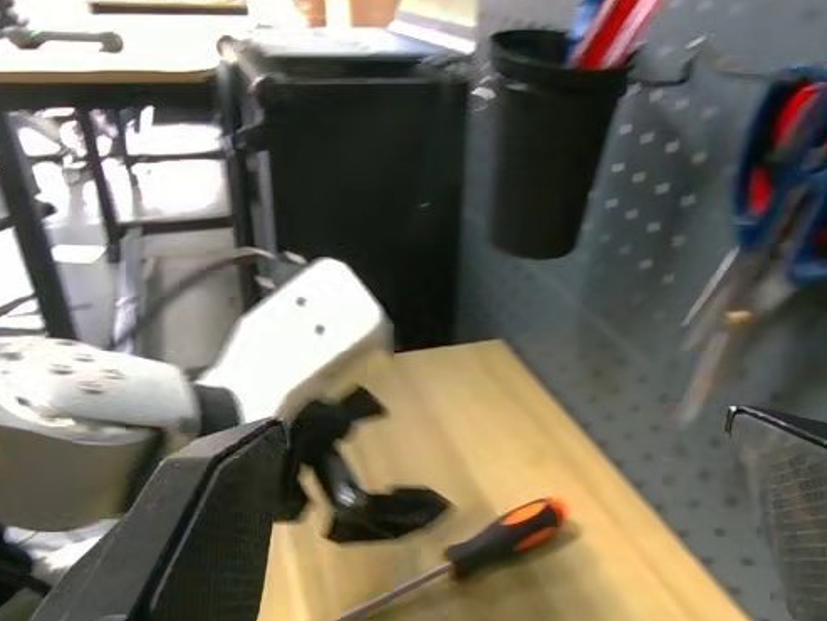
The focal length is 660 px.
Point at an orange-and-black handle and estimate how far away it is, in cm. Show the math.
Pixel: (532, 524)
Edge pixels: (497, 518), (516, 554)
Apparent size = sqrt((516 - 497)^2 + (554 - 518)^2) = 41 px
Physical size: about 2.3 cm
Distance from the camera = focal length * physical size / apparent size = 660 * 2.3 / 41 = 37.0 cm
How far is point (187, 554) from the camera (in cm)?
7.0
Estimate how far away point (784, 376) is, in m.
0.32
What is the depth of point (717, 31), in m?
0.34
